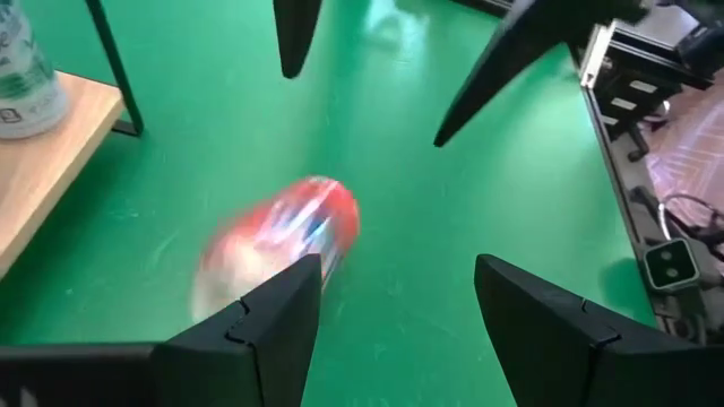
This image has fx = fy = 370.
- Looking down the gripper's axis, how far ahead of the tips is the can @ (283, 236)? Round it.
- About 3 in.
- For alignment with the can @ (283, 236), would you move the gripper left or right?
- Left, as far as I can tell.
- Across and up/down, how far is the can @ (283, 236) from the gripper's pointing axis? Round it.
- Move the gripper 2 in to the left and 1 in down.
